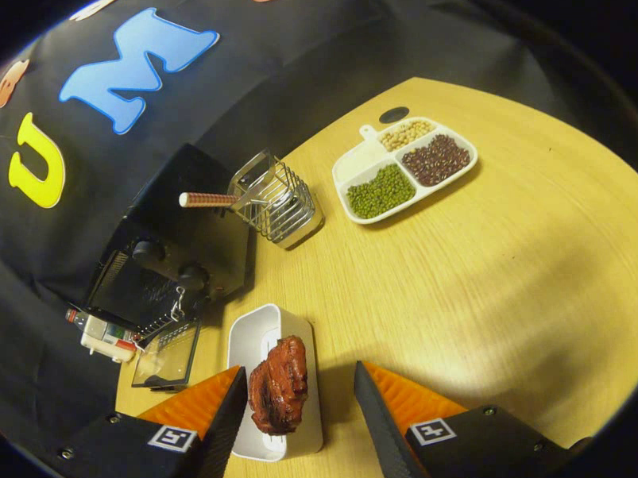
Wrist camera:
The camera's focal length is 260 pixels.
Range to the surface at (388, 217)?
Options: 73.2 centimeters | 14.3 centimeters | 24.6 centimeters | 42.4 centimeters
24.6 centimeters
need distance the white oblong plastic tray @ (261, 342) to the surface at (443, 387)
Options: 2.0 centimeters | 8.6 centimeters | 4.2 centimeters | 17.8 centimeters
17.8 centimeters
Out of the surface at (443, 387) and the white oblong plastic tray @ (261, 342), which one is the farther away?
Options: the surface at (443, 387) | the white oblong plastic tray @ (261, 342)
the white oblong plastic tray @ (261, 342)
